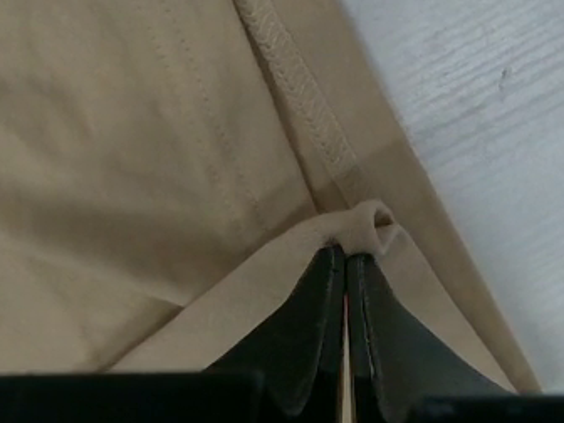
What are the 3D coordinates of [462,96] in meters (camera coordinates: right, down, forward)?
(0.045, -0.029, 0.162)

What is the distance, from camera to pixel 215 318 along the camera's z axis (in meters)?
0.190

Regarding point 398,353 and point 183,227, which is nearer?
point 398,353

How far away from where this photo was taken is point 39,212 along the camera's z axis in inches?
7.21

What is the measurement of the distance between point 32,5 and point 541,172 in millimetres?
133

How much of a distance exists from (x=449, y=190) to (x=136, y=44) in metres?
0.087

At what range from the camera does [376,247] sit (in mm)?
166

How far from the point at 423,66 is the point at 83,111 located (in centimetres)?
8.6

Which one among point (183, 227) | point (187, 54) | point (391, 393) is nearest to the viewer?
point (391, 393)

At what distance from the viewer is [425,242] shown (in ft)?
0.589

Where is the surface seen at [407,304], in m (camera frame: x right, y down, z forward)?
(0.035, 0.026, 0.181)

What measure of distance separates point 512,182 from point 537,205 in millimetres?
10

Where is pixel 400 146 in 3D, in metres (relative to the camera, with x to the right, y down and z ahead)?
(0.031, -0.017, 0.168)

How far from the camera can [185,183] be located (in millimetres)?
177

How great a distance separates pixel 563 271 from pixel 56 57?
0.146 meters

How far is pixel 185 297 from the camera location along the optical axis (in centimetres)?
19.1

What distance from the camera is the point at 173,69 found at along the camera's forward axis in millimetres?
164

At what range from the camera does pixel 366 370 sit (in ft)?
0.269

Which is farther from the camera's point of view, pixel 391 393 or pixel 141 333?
pixel 141 333

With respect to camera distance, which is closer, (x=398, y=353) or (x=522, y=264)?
(x=398, y=353)

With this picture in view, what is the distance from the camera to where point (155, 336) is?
0.643 feet

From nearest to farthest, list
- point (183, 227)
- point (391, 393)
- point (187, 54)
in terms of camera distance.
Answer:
point (391, 393), point (187, 54), point (183, 227)
